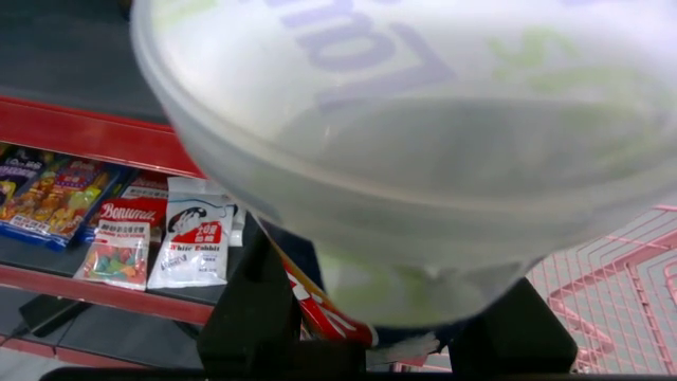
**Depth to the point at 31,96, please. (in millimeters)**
around 287 millimeters

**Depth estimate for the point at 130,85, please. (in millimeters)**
around 305 millimeters

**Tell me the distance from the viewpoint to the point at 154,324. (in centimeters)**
around 94.2 centimeters

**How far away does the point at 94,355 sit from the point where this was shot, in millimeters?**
around 900 millimeters

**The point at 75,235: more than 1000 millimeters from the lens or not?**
nope

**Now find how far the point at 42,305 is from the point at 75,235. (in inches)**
around 17.9 inches

